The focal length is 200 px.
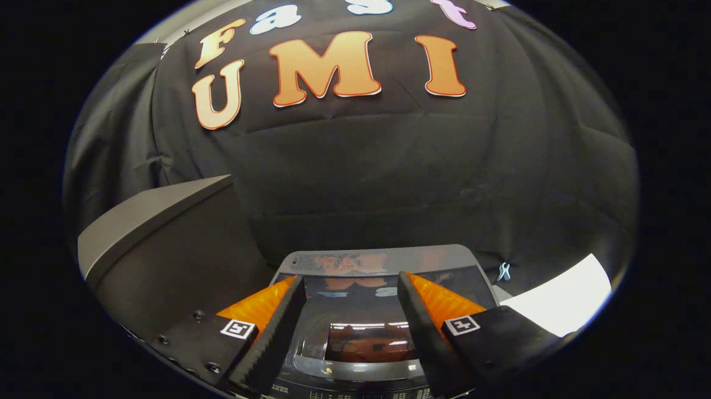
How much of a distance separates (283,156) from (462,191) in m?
0.692

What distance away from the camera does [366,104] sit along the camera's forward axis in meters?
0.566

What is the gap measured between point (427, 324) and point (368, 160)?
62.0 cm

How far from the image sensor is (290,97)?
552 mm

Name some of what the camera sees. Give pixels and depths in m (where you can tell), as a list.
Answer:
- grey top-loading washing machine (382, 255)
- tall grey box (163, 228)
- small pale clip (504, 271): 0.896 m
- control panel (370, 397)

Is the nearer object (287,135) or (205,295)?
(205,295)

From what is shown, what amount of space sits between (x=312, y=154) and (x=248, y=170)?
0.908ft

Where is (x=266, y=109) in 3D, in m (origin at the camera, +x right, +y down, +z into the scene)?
(-0.315, -0.365, 0.574)

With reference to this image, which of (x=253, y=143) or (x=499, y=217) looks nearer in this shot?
(x=253, y=143)

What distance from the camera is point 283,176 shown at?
27.10 inches

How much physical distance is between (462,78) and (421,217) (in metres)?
0.651

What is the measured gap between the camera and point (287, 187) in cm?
70.6

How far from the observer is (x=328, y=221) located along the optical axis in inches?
30.03

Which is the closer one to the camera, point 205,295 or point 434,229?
point 205,295

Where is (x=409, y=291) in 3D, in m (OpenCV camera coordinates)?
(0.036, 0.071, 0.115)

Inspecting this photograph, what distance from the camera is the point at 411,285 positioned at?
122 millimetres

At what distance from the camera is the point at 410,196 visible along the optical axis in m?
0.705

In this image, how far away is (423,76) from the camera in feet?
1.667
